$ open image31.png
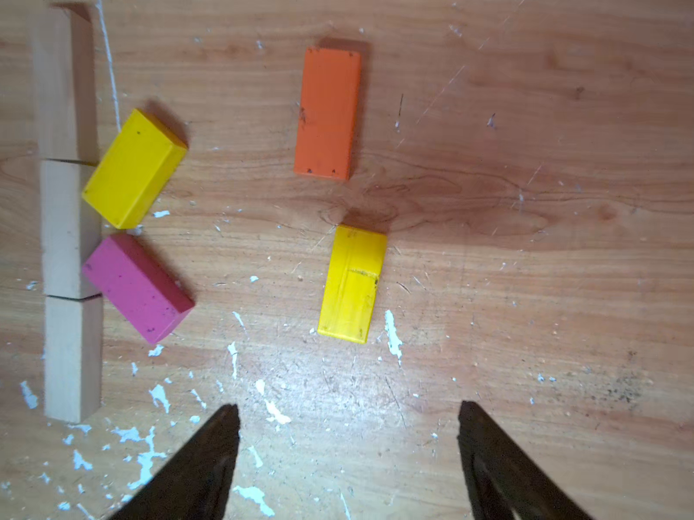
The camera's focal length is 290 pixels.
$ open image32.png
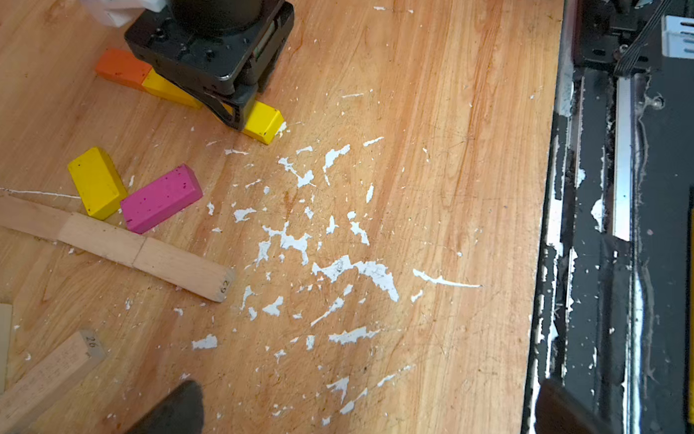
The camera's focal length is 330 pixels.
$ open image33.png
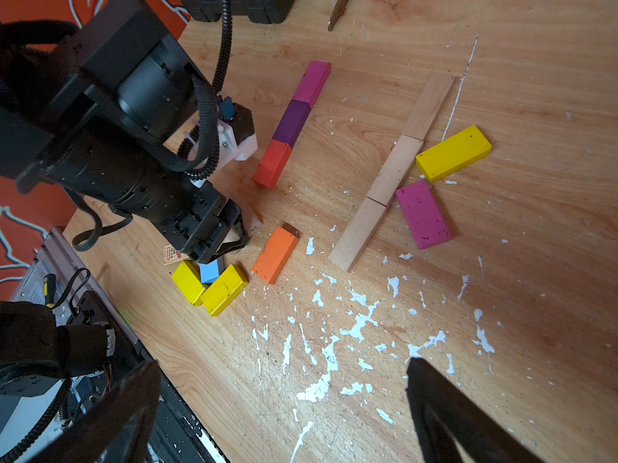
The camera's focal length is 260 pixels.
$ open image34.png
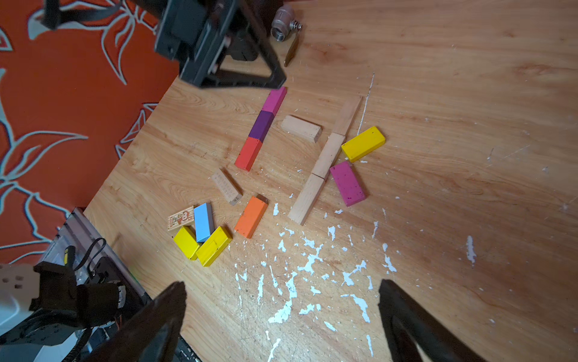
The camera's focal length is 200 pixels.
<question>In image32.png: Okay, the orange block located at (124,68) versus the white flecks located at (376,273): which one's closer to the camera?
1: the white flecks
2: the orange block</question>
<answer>1</answer>
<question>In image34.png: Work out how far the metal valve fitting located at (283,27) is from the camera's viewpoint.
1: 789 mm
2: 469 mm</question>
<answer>2</answer>
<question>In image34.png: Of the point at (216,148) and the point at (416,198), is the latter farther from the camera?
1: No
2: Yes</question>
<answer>1</answer>
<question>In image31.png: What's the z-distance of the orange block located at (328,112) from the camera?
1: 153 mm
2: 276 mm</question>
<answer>1</answer>
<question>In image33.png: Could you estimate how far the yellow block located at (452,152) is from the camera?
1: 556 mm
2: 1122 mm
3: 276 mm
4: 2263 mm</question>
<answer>3</answer>
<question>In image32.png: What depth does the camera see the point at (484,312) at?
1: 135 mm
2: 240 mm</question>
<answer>2</answer>
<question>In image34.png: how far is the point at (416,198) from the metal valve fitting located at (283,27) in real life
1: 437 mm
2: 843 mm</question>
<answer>1</answer>
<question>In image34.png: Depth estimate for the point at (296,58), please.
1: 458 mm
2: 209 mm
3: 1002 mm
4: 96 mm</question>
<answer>1</answer>
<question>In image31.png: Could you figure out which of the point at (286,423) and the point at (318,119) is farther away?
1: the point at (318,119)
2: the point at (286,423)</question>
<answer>2</answer>
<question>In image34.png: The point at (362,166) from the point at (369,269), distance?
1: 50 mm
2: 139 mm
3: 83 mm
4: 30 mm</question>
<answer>2</answer>
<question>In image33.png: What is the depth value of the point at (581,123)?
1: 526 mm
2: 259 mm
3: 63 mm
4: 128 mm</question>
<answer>2</answer>
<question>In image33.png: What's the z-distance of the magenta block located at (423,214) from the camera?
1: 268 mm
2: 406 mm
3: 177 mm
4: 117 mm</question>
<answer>1</answer>
